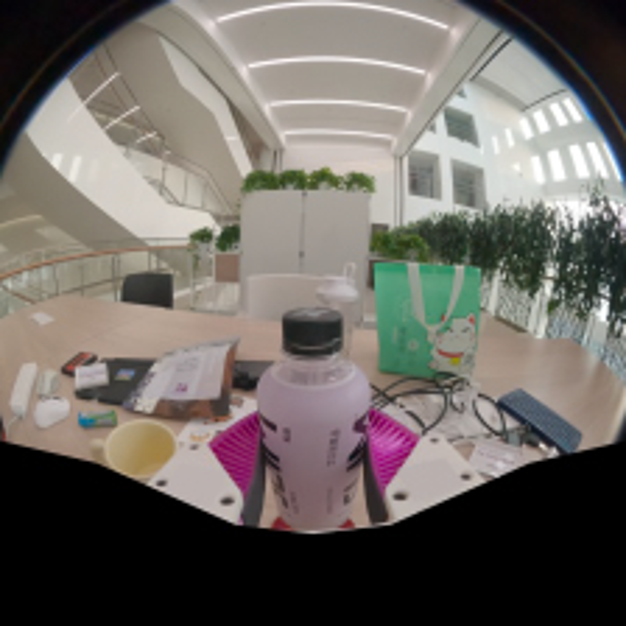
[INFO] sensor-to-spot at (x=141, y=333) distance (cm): 65.9
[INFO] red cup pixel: Not found.
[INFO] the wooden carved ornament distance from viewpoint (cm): Wooden carved ornament not visible.
